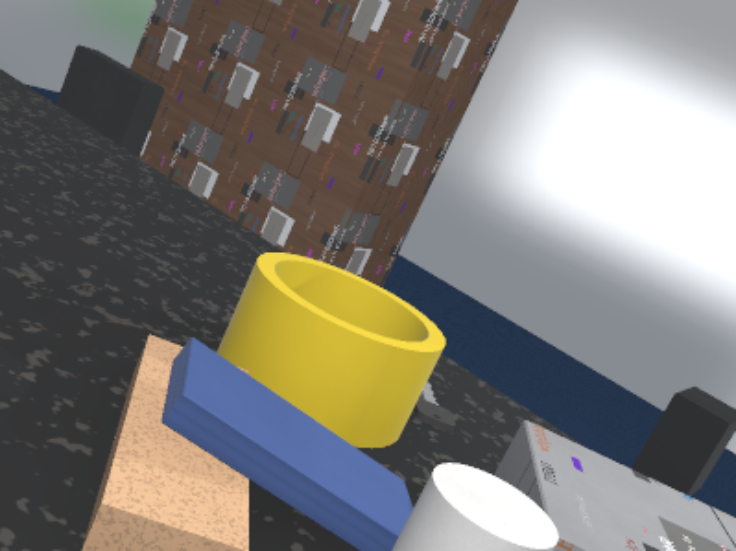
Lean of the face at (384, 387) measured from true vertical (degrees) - 0°
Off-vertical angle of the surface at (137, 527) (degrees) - 0°
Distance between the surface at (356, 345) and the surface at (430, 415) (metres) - 0.098 meters
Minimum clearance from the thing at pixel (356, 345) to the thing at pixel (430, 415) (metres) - 0.014 meters
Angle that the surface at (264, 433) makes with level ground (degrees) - 14°
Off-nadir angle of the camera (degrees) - 77°
